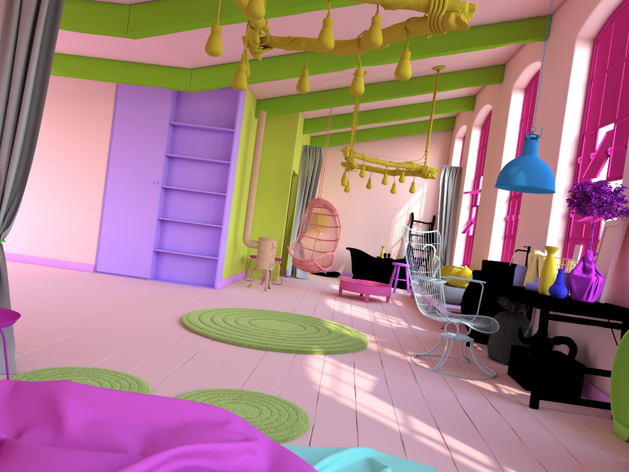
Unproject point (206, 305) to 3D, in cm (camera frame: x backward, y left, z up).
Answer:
(-650, 129, -76)

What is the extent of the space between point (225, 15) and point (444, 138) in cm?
897

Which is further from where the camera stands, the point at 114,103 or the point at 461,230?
the point at 461,230

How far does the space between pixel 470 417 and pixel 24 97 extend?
3.47m

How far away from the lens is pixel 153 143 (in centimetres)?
796

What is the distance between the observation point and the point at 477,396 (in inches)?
162

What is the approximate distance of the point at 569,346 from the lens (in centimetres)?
471

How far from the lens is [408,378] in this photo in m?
4.35

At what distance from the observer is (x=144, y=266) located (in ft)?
26.3

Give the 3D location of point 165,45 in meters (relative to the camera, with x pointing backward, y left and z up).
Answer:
(-6.21, 1.70, 2.25)

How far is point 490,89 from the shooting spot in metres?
9.67

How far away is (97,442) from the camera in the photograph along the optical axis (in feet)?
5.45

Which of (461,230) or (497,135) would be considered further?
(461,230)

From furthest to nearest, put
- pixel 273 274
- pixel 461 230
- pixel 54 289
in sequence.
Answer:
pixel 461 230 → pixel 273 274 → pixel 54 289

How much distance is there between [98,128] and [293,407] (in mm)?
6268

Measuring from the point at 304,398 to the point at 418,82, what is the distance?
676cm

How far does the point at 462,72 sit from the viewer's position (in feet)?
29.2

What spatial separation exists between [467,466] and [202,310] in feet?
12.2

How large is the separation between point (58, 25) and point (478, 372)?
4.26 meters

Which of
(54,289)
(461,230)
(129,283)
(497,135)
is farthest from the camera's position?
(461,230)

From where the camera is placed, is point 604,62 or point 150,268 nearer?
point 604,62

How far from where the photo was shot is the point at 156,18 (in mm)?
5075

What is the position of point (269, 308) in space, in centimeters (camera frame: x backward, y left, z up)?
(-695, 58, -84)
